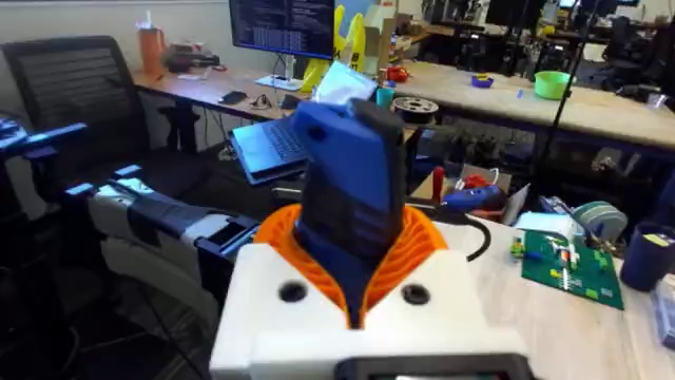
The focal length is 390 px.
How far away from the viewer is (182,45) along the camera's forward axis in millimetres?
2273

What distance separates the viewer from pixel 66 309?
161.6 centimetres

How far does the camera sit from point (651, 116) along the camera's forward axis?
2.08 m

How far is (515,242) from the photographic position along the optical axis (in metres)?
0.75

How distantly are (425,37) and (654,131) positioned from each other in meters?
2.75

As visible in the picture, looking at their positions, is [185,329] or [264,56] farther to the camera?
[264,56]

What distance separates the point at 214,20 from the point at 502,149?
90.92 inches

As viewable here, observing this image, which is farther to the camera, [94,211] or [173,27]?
[173,27]

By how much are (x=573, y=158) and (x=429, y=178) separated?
1.75 metres

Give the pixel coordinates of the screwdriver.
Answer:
(348,190)

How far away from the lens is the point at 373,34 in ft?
7.49

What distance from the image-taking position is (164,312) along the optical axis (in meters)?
1.64

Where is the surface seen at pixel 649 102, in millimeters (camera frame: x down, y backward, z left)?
(-486, -2299, -1832)

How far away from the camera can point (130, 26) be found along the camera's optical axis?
7.057 feet

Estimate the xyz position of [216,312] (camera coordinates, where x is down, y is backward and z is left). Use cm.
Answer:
(13.7, -41.1, 13.4)

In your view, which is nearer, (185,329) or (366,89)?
(366,89)

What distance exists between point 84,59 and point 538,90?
239.2 centimetres

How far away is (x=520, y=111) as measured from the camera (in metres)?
1.99
